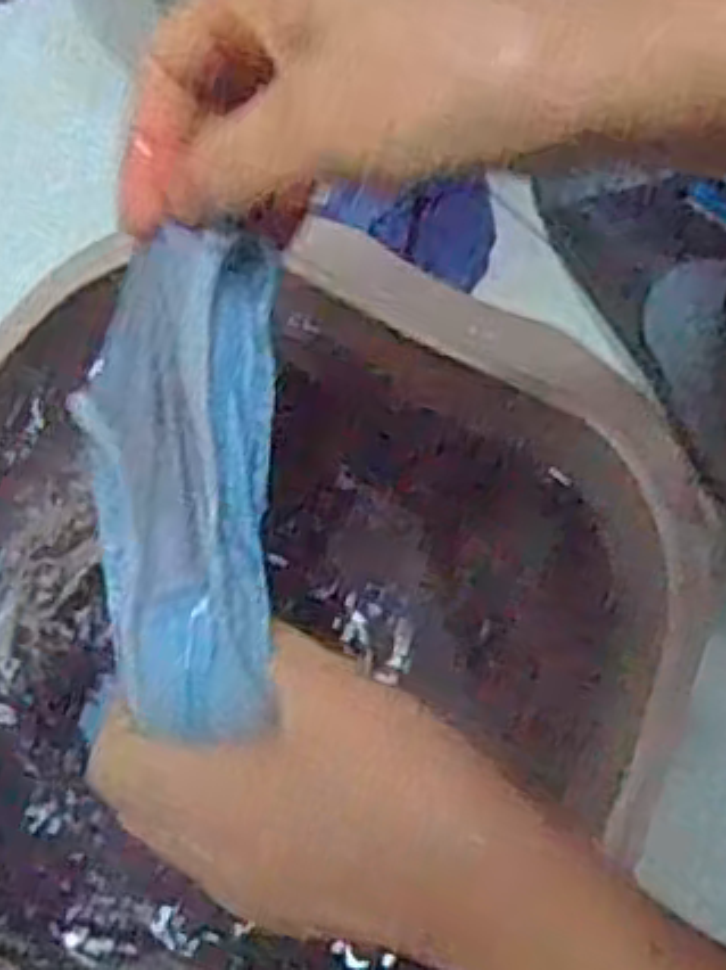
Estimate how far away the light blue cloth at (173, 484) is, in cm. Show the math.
Endpoints: (176, 225), (170, 737)
Actual size ≈ 14.3 cm
Size in pixels = √((176 - 170)² + (737 - 225)²) = 512 px
Focal length ≈ 1310 px
Depth = focal length · actual size / size in pixels = 1310 · 14.3 / 512 = 36.6 cm
